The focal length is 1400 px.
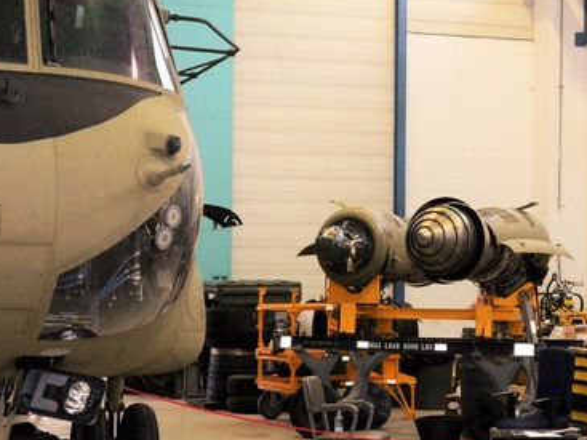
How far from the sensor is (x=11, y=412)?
702 centimetres

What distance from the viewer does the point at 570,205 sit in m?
22.5

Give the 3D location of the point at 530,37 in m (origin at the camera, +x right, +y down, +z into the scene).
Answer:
(4.00, -3.08, 23.53)

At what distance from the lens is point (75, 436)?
928 centimetres

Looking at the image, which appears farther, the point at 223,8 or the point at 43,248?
the point at 223,8

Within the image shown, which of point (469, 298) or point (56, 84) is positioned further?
point (469, 298)

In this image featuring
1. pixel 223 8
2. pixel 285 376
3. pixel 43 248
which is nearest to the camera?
pixel 43 248

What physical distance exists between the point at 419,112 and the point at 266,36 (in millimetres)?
2825

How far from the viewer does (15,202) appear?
20.3 ft

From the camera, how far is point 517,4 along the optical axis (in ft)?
77.1

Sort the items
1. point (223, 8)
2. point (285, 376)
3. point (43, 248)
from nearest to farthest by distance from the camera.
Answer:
point (43, 248) → point (285, 376) → point (223, 8)

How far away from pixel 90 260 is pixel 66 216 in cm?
26

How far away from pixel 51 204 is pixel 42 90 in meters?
0.72

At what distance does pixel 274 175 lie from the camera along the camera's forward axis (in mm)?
22200

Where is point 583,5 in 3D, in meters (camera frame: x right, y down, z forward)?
(4.79, -3.54, 22.97)

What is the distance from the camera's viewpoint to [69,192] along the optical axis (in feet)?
20.7

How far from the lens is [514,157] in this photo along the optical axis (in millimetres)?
23385

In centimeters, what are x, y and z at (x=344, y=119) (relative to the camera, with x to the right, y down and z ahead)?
(83, -162, 2259)

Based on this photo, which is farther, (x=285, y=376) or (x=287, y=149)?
(x=287, y=149)

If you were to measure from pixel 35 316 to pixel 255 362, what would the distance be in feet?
33.7

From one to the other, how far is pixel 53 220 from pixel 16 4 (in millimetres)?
1393

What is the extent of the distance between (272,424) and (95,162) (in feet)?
28.8

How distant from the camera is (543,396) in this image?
13.3 meters
